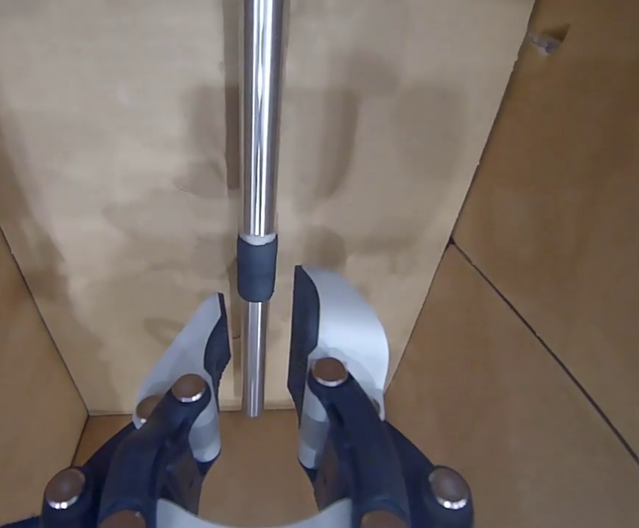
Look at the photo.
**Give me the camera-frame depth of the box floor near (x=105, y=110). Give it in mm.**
About 130 mm

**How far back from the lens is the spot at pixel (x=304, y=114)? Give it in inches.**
About 5.8 in

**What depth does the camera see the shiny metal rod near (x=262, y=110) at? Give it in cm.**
About 11.3 cm

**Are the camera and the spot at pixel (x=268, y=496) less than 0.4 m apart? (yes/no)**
Yes

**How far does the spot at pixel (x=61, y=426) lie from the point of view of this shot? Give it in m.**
About 0.194 m

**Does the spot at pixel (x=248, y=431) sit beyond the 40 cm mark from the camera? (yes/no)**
No

